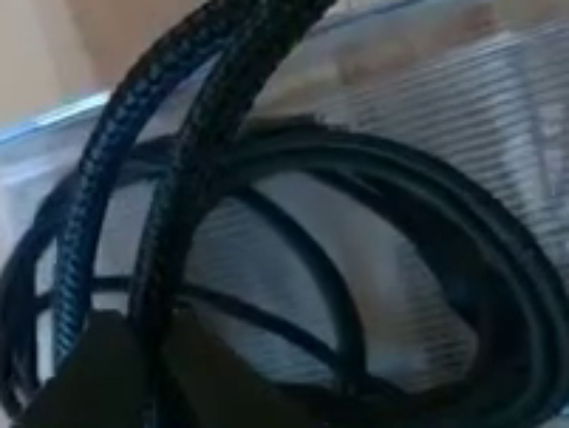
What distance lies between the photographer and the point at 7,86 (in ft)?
1.009

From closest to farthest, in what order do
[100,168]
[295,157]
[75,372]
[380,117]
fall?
[75,372] < [100,168] < [295,157] < [380,117]

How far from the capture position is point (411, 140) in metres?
0.294

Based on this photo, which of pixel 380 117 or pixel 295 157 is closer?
pixel 295 157

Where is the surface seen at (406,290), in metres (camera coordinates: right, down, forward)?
(0.036, 0.024, 0.304)

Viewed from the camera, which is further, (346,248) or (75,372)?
(346,248)

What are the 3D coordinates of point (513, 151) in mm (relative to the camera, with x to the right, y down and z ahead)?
(64, -18, 292)

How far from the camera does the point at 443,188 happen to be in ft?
0.835

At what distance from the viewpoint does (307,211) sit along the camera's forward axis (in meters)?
0.298

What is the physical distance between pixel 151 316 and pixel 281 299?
0.198m

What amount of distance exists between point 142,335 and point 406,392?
22.0 cm

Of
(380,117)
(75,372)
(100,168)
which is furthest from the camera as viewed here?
(380,117)

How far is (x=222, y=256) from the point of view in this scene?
297 mm

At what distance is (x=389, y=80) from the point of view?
0.292 meters

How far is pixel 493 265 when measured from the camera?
256 mm

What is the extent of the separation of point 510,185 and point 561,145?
18 mm

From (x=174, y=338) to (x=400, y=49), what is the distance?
0.207 m

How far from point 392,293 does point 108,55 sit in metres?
0.119

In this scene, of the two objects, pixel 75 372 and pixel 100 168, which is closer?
pixel 75 372

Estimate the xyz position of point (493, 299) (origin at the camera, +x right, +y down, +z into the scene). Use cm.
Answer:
(5.5, 2.3, 27.0)

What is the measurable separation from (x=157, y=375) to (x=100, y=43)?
227 millimetres

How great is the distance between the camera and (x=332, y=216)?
0.982 feet

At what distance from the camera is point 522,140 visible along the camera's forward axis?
0.954ft
